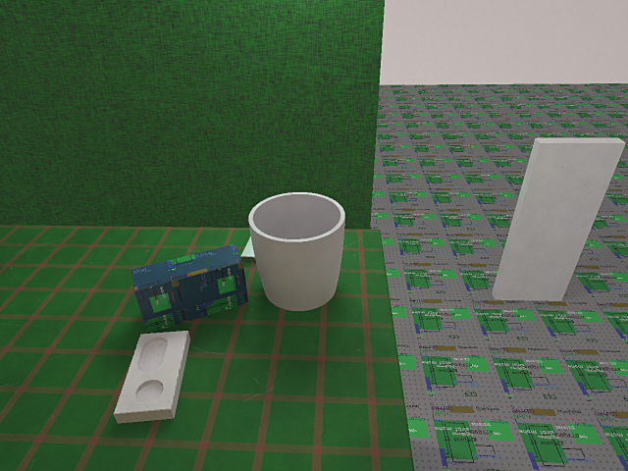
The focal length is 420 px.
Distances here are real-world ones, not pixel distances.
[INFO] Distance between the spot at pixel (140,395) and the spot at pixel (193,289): 107mm
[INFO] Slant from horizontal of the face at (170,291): 90°
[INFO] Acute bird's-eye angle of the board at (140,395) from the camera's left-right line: 85°
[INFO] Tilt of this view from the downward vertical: 56°
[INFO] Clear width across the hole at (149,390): 23mm
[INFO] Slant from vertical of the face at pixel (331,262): 4°
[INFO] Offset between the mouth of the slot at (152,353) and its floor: 4mm
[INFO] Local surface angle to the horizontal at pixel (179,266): 0°
